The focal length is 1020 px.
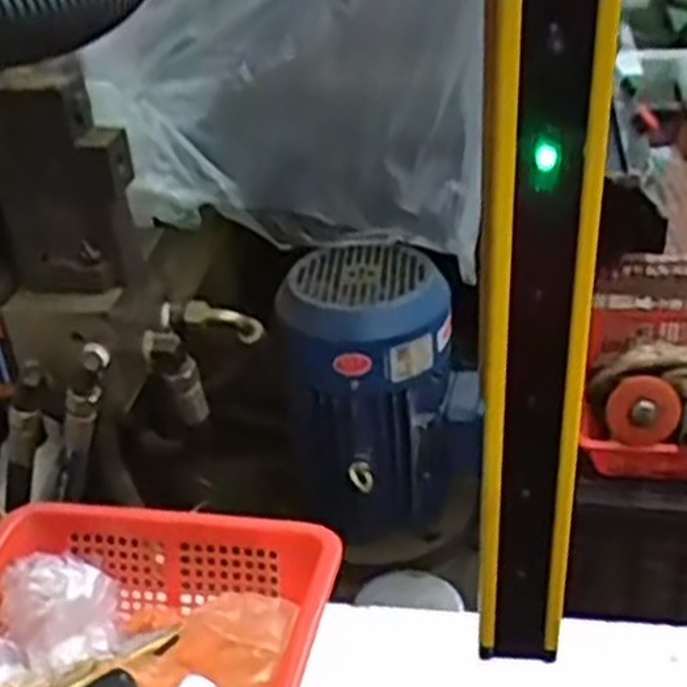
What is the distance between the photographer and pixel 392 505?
1147mm

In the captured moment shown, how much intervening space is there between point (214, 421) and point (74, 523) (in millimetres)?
552

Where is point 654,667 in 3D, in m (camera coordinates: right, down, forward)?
(0.200, 0.209, 0.644)

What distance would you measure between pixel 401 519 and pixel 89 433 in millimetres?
381

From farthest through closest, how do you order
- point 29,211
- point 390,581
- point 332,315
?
point 390,581
point 332,315
point 29,211

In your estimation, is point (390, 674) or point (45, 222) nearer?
point (390, 674)

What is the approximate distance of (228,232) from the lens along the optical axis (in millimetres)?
1123

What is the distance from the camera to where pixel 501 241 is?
0.949ft

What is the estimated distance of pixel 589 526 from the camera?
44.61 inches

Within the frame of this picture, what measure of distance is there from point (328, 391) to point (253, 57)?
35.3 cm

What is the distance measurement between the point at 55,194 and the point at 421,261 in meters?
0.407

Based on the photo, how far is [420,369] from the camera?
1077 millimetres

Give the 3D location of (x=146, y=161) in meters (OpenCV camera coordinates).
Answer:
(-0.186, -0.171, 0.972)

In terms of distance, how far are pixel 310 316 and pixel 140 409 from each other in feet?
1.240

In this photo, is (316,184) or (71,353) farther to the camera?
(316,184)

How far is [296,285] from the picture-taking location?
109.5 centimetres

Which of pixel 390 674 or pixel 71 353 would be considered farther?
pixel 71 353

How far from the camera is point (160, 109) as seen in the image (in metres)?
0.965

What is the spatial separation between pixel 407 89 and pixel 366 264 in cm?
23.6

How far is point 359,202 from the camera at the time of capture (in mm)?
1088

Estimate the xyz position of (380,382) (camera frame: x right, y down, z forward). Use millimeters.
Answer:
(39, 40, 1048)

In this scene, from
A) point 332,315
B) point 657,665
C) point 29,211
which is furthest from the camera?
point 332,315

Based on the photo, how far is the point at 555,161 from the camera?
0.934 ft
